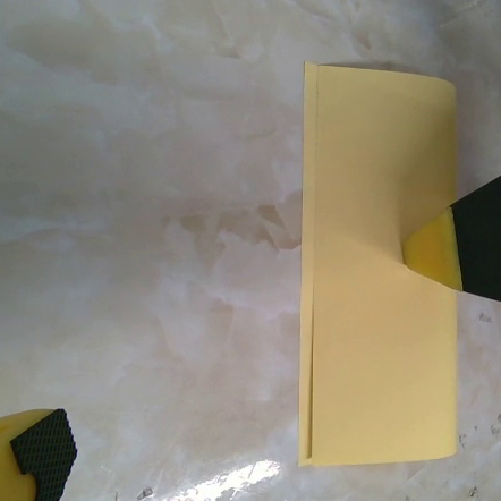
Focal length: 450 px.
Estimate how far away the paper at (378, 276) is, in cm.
23.2
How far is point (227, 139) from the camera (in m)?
0.187
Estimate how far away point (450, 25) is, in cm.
28.5
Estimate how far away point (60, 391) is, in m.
0.147
